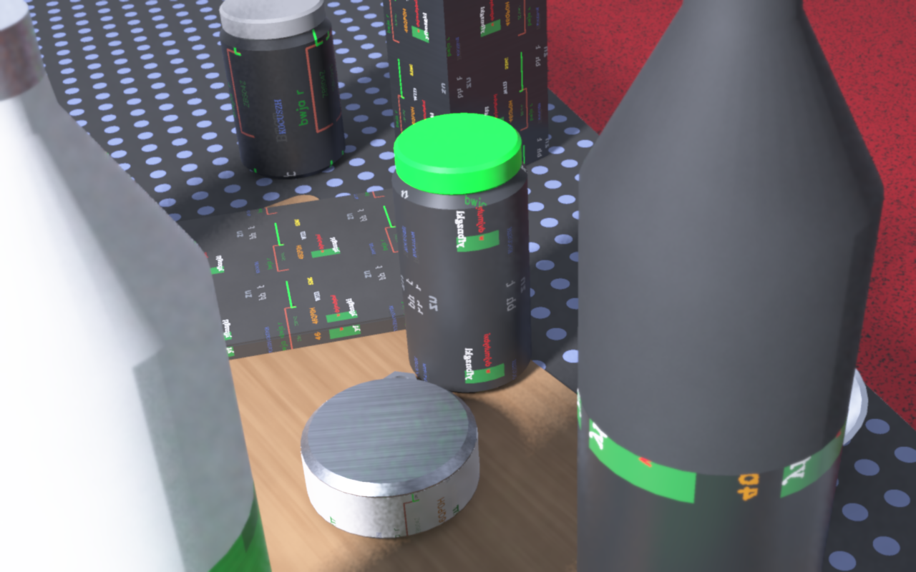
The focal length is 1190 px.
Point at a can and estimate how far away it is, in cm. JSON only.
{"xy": [391, 457], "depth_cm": 55.1}
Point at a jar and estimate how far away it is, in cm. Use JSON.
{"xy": [464, 251], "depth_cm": 58.5}
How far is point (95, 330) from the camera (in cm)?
28.5
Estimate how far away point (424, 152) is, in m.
0.58
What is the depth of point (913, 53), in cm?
275.2
